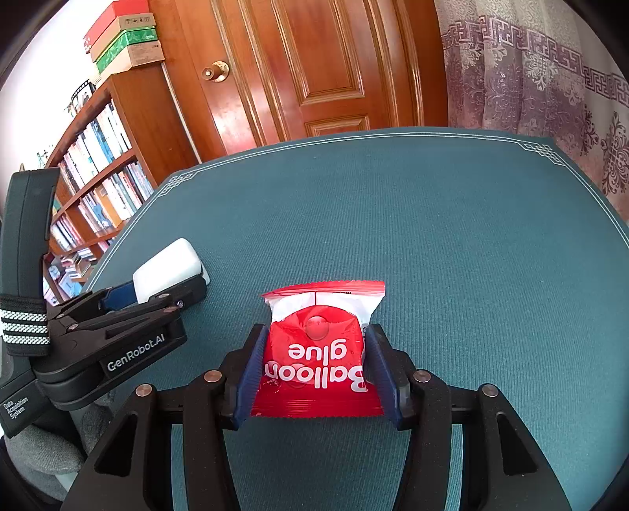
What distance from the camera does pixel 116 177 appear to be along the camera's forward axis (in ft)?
2.15

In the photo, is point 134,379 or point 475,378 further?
point 134,379

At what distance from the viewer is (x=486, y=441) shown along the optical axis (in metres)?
0.04

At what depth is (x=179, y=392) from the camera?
69 mm

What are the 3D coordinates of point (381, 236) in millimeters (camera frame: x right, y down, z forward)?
(50, -22, 175)

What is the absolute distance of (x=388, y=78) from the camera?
1.650ft

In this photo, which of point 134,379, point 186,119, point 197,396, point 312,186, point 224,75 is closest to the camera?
point 197,396

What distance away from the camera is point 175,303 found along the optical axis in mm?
133

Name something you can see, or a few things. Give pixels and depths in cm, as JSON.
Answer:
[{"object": "teal table cloth", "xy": [452, 236], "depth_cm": 15.9}]

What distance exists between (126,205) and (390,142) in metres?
1.00

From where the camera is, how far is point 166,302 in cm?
12.1

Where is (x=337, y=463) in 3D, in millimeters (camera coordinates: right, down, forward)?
(10, 91, 85)

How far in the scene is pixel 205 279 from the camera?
16.9cm

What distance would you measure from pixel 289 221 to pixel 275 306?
11.2 cm

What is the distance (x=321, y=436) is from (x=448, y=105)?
73.5 centimetres

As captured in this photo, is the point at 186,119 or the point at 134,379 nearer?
the point at 134,379

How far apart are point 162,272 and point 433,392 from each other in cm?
19.0

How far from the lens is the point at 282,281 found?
6.65 inches
